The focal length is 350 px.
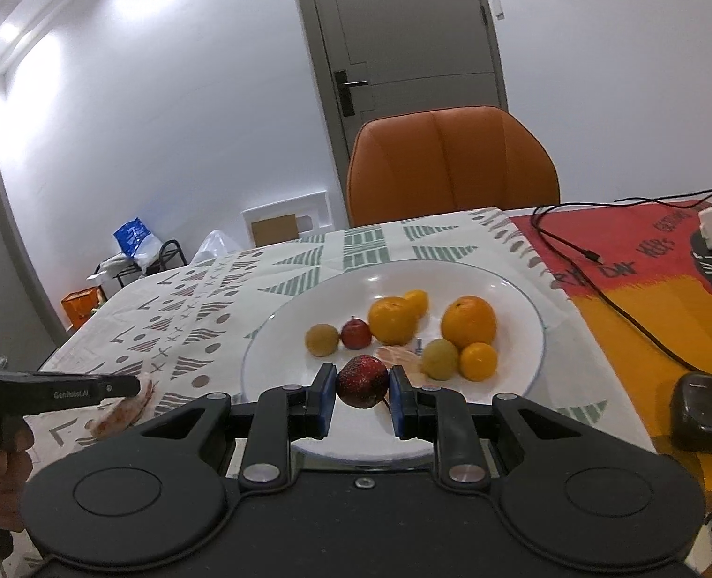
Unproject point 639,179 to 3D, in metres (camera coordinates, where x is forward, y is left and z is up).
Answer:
(0.653, -0.733, 0.286)

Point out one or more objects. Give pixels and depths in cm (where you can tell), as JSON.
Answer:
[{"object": "dark red fruit", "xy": [362, 385], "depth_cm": 12.1}, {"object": "black cable", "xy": [603, 288]}, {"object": "small red fruit", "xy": [356, 333], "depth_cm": 26.7}, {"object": "white plate", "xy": [502, 284], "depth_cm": 24.9}]

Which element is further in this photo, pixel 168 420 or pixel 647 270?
pixel 647 270

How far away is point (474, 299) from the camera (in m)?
0.23

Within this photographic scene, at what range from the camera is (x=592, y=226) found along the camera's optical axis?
39.1 cm

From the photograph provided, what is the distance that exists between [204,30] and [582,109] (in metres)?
1.70

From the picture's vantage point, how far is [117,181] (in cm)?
165.2

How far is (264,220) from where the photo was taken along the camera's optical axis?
5.618 ft

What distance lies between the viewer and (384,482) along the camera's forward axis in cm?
5.5

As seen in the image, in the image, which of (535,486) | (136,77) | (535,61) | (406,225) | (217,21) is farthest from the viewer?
(136,77)

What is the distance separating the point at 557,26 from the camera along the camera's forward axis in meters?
0.75

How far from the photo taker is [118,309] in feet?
1.58

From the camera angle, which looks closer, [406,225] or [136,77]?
[406,225]

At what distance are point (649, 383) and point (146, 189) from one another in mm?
2153

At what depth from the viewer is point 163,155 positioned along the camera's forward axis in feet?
5.23

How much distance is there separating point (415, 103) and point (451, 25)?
0.45m

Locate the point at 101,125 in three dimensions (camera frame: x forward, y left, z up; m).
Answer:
(1.477, 1.492, 0.950)

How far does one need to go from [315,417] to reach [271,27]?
5.877ft
